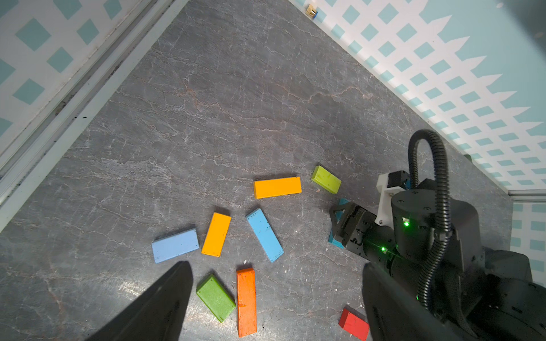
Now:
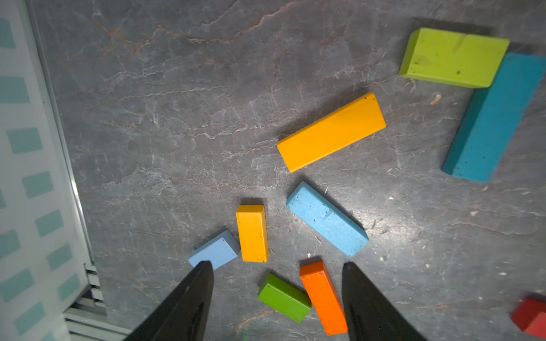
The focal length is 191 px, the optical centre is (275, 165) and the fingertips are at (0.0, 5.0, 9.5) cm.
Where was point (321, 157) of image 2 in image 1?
[272, 196]
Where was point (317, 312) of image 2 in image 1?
[238, 313]
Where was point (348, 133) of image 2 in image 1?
[285, 189]
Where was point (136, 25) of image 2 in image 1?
[205, 96]
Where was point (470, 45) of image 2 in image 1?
[332, 177]
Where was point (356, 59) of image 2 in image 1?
[294, 162]
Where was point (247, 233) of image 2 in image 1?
[215, 230]
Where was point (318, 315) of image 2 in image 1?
[238, 316]
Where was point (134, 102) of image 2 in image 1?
[178, 123]
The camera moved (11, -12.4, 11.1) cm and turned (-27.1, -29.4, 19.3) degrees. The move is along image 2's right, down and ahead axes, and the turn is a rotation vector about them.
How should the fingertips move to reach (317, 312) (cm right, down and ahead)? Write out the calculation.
Same point in image 1: (238, 313)
Lens distortion: small
Without the rotation = (238, 313) rotated by (27.1, 29.4, -19.3) degrees = (368, 195)
Parallax in y = 195 − 312 = -117 px
Pixels from centre = 195 − 165 = 30 px
Depth = (focal length × move down − pixels from centre × move ahead) ÷ parallax = (191 × (-12.4) − 30 × 11.1) ÷ (-117) = (-2368.4 − 333) ÷ (-117) = -2701.4 ÷ (-117) = 23.1 cm
Right of the camera ≈ 5.1 cm
Down from the camera ≈ 16.7 cm
Offset = (right, down, depth) − fingertips = (5.1, 16.7, 23.1) − (0.0, 5.0, 9.5) = (5.1, 11.7, 13.6) cm
Between the fingers? no
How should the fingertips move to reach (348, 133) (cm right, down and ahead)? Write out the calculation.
Same point in image 1: (285, 189)
Lens distortion: small, but non-square pixels can throw off triangulation
Estimated depth ≈ 16.3 cm
Right of the camera ≈ 6.2 cm
Down from the camera ≈ -2.5 cm
Offset = (right, down, depth) − fingertips = (6.2, -2.5, 16.3) − (0.0, 5.0, 9.5) = (6.2, -7.5, 6.8) cm
Between the fingers? no
